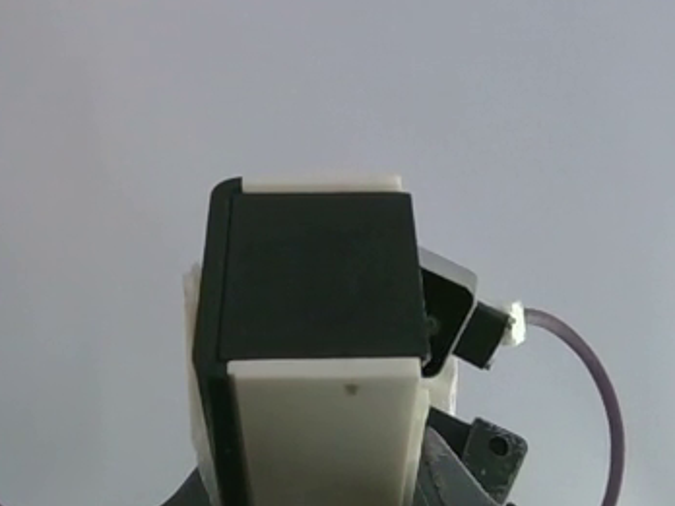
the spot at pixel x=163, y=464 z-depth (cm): 83.6
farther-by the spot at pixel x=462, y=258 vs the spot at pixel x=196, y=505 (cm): 71.9
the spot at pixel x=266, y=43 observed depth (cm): 74.7
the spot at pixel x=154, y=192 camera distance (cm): 76.7
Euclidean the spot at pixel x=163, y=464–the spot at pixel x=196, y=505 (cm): 77.5
